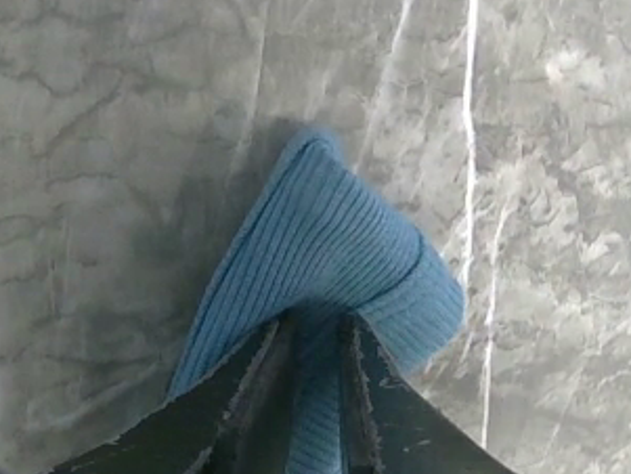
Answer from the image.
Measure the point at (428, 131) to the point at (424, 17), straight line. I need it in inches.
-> 0.9 in
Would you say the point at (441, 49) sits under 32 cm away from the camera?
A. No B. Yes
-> B.
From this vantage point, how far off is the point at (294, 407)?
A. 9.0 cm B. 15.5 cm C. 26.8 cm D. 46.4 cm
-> B.
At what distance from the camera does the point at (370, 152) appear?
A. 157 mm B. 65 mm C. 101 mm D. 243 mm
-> A.
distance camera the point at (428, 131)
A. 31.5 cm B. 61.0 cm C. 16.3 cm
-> C.
